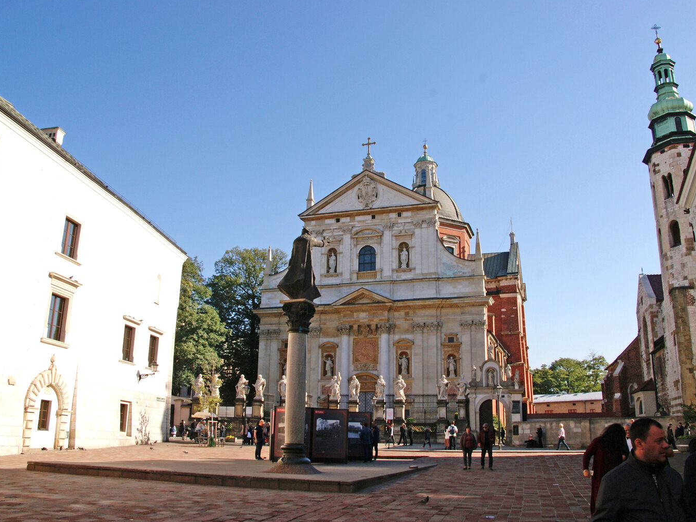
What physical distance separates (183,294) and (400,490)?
34.9 metres

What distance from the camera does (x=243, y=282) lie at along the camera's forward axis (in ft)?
176

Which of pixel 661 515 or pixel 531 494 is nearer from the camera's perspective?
pixel 661 515

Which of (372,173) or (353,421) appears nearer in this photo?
(353,421)

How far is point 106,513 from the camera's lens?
311 inches

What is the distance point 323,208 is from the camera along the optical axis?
4627cm

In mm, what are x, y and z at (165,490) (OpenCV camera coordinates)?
(-3249, 4090, 10720)

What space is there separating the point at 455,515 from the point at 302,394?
216 inches

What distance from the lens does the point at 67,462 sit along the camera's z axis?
48.1 ft

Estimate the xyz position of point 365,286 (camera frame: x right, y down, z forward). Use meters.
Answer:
(1.25, 1.88, 43.48)

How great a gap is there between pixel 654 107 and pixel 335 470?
3279 cm

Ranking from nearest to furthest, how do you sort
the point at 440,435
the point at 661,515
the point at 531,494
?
the point at 661,515
the point at 531,494
the point at 440,435

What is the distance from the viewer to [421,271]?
4276 centimetres

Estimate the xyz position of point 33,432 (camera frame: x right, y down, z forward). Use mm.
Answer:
(-10610, 5789, 20455)

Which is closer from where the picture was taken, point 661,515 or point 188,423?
point 661,515

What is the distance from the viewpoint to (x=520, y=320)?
189 feet

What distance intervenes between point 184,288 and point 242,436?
14347 mm

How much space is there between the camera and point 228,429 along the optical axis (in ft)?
115

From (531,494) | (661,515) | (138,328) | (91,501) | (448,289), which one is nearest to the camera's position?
(661,515)

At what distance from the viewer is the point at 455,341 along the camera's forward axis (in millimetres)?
40875

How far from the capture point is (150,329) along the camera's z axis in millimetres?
28190

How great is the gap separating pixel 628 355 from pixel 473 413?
22769 millimetres

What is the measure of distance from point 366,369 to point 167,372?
624 inches
